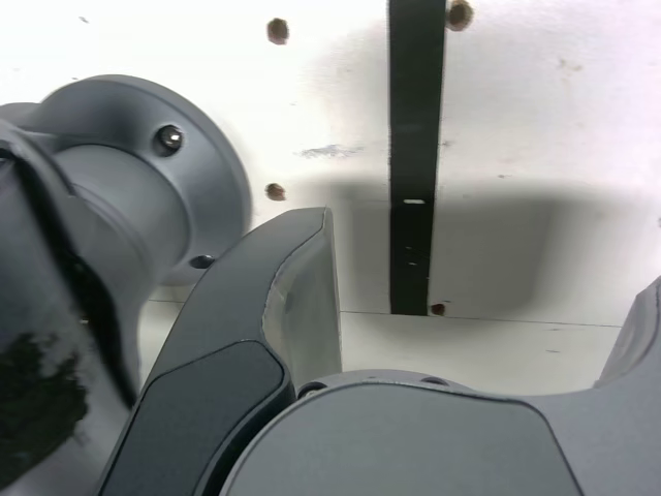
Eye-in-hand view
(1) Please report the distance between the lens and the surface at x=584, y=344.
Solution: 0.210m
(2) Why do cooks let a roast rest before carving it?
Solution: Resting lets the juices settle back into the meat, so less runs out when it is sliced.
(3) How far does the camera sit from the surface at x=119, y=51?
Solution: 0.159m
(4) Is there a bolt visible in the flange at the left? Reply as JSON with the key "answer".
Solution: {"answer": "yes"}
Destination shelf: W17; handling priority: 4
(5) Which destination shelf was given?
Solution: The destination shelf is W17.
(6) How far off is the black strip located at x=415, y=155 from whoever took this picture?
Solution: 0.166m
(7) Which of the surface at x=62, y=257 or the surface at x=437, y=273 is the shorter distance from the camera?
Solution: the surface at x=62, y=257
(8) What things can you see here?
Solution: I can see grey robot or gripper parts, a pale scuffed surface with small holes, and a black strip running down it.
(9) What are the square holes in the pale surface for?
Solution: The holes are actually roundish rather than square, and the photo doesn't show what they are for.
